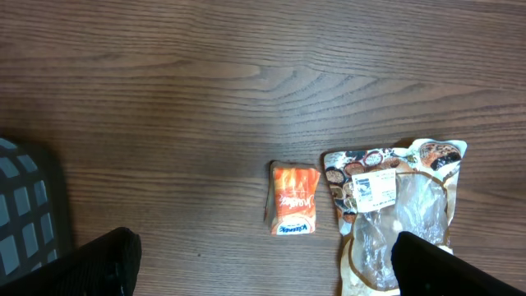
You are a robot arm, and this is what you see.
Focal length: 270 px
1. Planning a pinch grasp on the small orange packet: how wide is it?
53mm
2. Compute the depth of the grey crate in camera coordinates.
226mm
